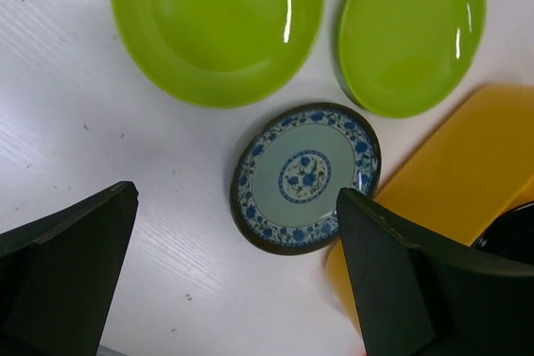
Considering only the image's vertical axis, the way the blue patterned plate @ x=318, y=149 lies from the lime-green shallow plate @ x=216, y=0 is down.
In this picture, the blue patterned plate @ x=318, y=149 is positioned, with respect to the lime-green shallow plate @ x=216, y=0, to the right.
